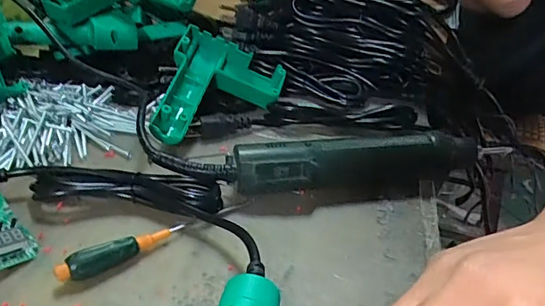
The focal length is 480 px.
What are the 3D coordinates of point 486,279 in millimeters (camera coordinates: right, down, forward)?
(68, 41, 154)

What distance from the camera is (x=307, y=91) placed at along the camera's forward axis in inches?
22.47

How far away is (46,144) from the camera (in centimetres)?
44.1

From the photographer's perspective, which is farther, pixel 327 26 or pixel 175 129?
pixel 327 26

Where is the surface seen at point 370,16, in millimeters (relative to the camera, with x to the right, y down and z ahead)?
(114, -159, 561)

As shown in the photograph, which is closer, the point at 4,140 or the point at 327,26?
the point at 4,140

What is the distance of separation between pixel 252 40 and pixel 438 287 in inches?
18.90

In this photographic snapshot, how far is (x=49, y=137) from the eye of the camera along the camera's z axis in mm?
449

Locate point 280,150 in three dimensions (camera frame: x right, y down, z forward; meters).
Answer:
(0.007, -0.002, 0.389)

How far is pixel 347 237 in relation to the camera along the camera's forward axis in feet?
1.185

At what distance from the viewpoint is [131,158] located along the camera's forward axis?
43.9cm

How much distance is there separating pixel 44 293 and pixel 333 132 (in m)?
0.306

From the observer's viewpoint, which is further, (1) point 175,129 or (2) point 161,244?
(1) point 175,129

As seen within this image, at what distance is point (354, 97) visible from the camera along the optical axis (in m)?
0.555

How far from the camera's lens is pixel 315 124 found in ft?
1.639

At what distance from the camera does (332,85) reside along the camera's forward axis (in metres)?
0.569

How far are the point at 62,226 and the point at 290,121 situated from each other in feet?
0.790

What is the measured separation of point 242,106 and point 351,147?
0.181m

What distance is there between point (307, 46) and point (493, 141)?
0.260m

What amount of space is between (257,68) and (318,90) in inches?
3.04

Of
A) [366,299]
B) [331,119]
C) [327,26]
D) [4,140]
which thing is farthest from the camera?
[327,26]

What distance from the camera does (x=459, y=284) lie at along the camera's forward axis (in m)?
0.159

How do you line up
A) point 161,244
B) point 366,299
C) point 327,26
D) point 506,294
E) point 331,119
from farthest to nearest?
point 327,26, point 331,119, point 161,244, point 366,299, point 506,294
